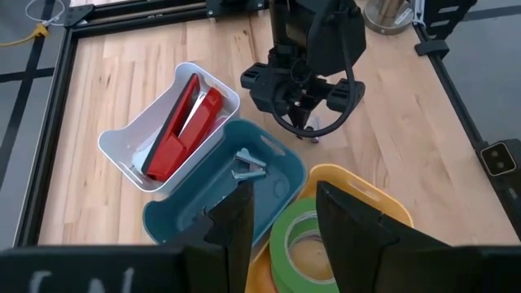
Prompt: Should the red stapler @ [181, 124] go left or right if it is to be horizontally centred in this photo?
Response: Right.

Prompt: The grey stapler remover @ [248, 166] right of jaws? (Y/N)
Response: N.

